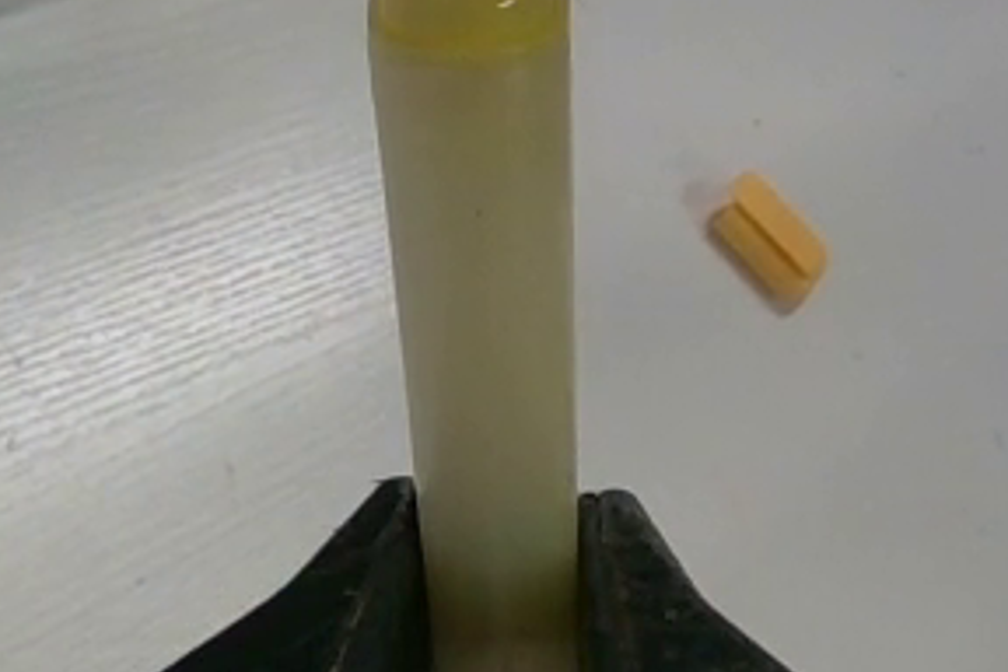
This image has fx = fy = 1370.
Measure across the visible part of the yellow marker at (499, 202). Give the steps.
Physical span ~ 1.3 cm
Edges: (389, 204), (567, 201)
Span in pixels = sqrt((567 - 389)**2 + (204 - 201)**2) = 178 px
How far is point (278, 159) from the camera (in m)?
0.403
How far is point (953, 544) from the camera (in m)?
0.468
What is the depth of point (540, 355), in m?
0.106
